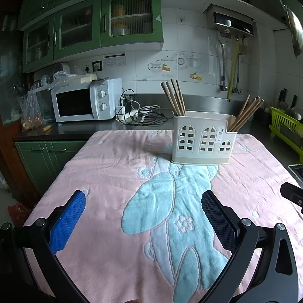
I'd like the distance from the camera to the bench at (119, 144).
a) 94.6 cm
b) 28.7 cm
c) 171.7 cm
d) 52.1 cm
d)
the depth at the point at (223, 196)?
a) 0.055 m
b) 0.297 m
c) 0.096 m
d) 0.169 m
b)
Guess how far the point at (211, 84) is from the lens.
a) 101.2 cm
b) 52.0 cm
a)
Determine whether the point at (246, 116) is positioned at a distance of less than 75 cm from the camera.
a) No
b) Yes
b)
